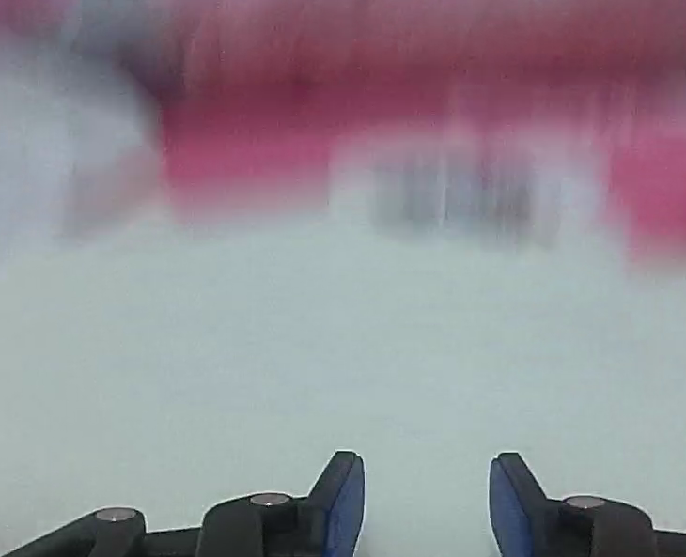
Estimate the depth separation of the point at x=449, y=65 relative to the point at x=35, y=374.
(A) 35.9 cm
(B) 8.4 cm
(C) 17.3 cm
(A) 35.9 cm
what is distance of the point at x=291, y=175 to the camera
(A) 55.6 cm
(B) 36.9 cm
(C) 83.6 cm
(A) 55.6 cm
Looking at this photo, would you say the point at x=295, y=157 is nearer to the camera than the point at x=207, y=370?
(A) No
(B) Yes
(A) No
